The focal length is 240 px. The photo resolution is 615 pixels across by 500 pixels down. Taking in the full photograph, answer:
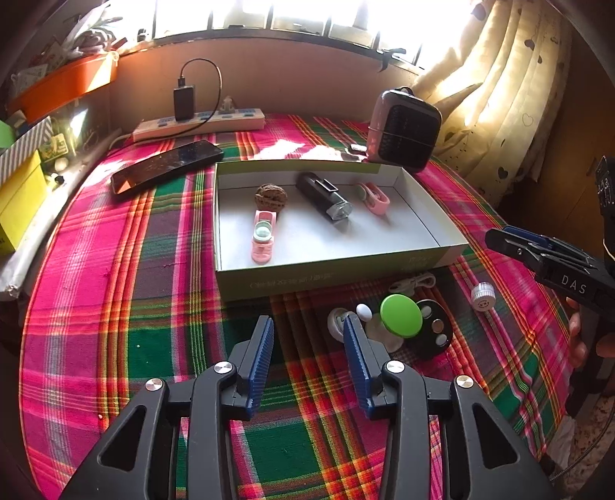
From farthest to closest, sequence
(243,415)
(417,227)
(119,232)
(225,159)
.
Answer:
(225,159), (417,227), (119,232), (243,415)

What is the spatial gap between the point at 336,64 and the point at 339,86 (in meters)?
0.062

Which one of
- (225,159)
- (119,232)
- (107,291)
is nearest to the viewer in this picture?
(107,291)

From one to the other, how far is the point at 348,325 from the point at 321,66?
59.6 centimetres

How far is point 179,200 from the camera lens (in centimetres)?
22.5

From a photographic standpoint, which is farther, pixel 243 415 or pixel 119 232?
pixel 119 232

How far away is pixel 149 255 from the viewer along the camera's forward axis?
176 mm

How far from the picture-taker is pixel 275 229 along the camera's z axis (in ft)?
0.712

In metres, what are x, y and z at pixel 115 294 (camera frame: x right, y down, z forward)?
(-0.157, 0.027, 0.145)

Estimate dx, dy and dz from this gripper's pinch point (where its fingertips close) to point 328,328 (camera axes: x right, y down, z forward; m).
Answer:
(0.014, 0.010, 0.023)

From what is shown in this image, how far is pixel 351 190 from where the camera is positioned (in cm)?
28.3

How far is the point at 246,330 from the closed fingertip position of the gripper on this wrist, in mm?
49

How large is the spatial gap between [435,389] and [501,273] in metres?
0.288

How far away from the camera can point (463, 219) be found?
311 mm

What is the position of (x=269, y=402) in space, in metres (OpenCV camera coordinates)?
(-0.023, 0.086, 0.125)

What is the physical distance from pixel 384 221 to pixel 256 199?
14.2 centimetres

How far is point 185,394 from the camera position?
0.210 feet

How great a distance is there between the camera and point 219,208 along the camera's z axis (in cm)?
22.4

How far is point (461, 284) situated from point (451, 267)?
2.4 cm

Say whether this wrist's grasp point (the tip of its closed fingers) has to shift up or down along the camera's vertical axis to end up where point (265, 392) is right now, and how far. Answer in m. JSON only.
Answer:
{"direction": "down", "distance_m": 0.046}

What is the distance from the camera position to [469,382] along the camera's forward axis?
0.061 meters

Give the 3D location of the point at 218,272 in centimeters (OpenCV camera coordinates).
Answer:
(-5.3, 0.7, 13.5)

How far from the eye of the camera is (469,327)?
184 millimetres

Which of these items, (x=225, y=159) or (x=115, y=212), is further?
(x=225, y=159)

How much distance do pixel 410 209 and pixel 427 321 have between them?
17.3 centimetres

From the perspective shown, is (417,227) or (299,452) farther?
(417,227)

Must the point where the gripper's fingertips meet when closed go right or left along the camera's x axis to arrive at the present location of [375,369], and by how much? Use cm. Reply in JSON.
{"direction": "right", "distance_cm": 2.5}
